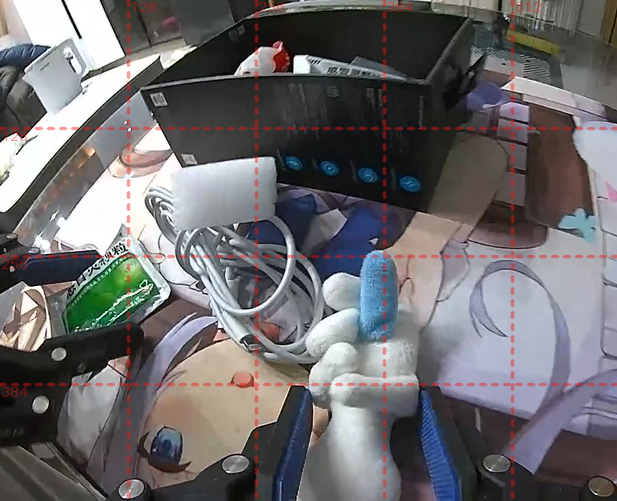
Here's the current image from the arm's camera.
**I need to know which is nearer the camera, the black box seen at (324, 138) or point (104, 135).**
black box seen at (324, 138)

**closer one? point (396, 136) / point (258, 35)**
point (396, 136)

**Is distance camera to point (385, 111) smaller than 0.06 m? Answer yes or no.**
No.

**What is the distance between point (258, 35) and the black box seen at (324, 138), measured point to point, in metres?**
0.154

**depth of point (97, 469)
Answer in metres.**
0.129

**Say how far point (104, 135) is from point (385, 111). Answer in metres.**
0.363

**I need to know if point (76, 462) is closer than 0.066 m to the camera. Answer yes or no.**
No.

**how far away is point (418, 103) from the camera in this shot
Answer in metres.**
0.126

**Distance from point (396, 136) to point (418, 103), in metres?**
0.020

